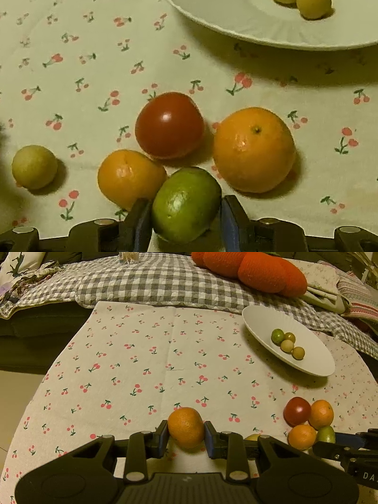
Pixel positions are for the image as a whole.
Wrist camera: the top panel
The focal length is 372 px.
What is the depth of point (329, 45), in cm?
19.6
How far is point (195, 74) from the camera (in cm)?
24.6
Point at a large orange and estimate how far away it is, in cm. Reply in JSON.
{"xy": [254, 149], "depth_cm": 17.0}
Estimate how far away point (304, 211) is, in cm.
17.4
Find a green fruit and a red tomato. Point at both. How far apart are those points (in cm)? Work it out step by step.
Green fruit: at (186, 203), depth ≈ 13.0 cm
Red tomato: at (170, 124), depth ≈ 19.0 cm
Difference across the image ≈ 2.8 cm
Depth difference = 19.0 - 13.0 = 6.0 cm
Straight-line distance = √(difference across the image² + depth difference²) = √(2.8² + 6.0²) = 6.6 cm
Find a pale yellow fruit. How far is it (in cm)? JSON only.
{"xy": [34, 167], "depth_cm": 19.5}
